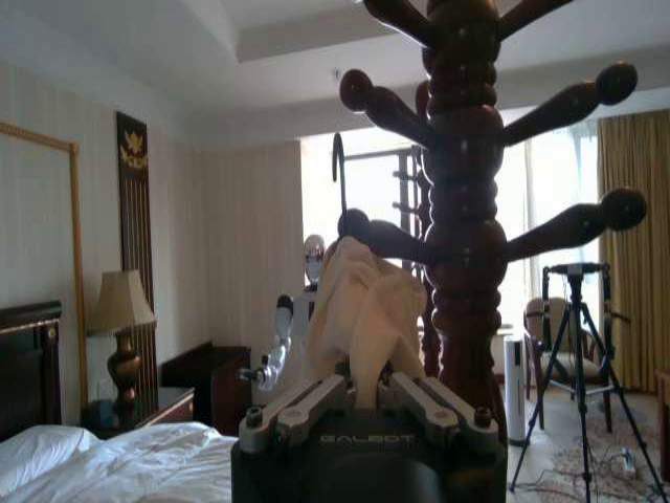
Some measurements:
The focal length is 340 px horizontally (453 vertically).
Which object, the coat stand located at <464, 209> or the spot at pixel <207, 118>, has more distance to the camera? spot at pixel <207, 118>
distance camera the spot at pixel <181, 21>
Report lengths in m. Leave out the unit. 2.19
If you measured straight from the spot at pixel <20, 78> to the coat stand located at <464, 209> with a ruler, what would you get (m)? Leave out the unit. 2.75
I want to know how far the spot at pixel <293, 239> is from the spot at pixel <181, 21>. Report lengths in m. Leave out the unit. 1.90
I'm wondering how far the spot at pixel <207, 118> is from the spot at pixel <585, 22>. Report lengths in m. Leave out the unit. 3.47
